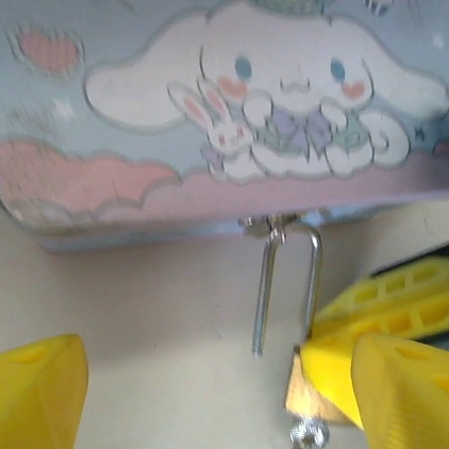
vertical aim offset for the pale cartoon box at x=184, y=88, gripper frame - Up by 48 millimeters.
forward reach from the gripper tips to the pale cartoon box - 55 millimeters.
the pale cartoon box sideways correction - Left by 10 millimeters.
